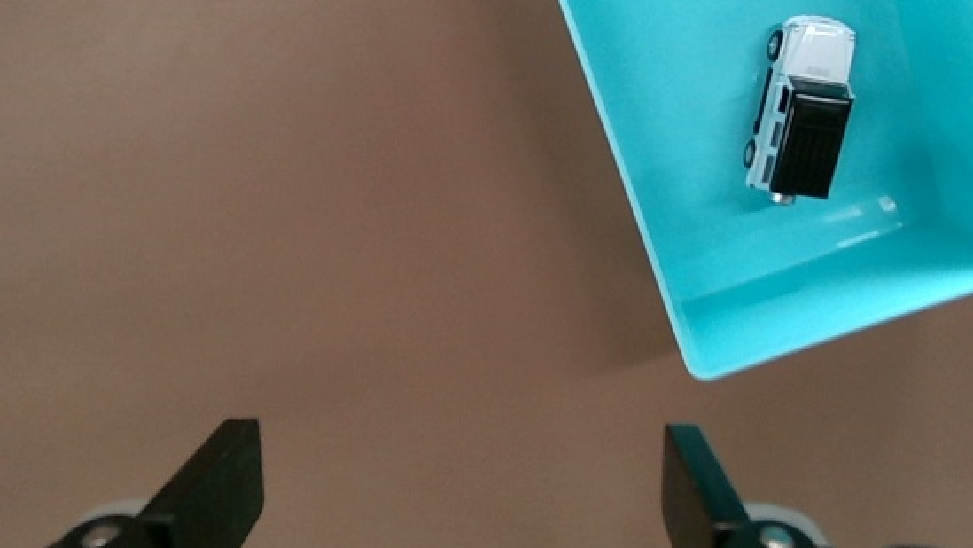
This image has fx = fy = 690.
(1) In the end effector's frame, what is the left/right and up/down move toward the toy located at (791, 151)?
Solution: right 20.1 centimetres, up 5.0 centimetres
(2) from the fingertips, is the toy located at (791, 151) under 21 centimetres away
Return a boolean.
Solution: false
